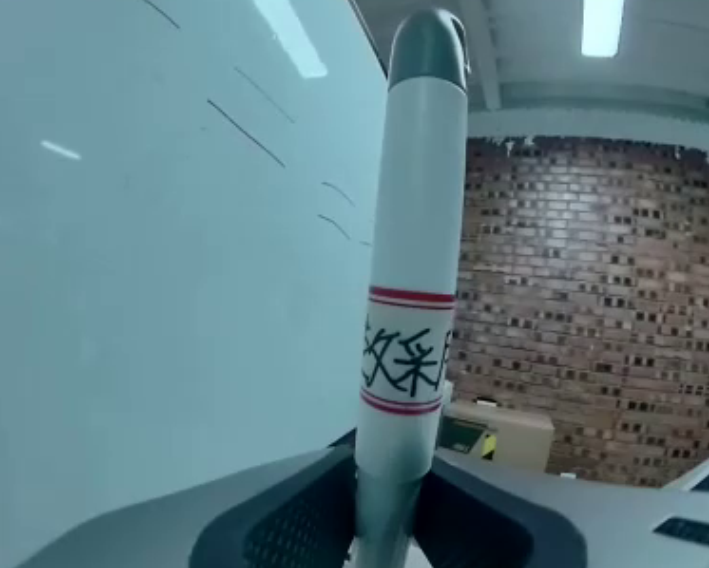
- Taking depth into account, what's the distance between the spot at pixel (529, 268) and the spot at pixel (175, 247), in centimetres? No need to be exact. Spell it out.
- One hundred seventy-one centimetres.
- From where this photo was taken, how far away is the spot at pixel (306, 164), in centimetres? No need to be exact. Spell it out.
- Forty-two centimetres.
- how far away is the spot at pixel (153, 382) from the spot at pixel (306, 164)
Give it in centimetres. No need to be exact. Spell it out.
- Thirty-five centimetres.
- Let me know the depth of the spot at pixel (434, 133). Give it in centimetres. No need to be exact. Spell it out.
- Seven centimetres.
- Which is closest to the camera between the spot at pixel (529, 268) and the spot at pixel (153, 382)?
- The spot at pixel (153, 382).
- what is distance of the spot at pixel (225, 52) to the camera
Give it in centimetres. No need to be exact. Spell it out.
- Twenty-six centimetres.
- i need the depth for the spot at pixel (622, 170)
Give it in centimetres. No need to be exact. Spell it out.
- One hundred twenty-seven centimetres.
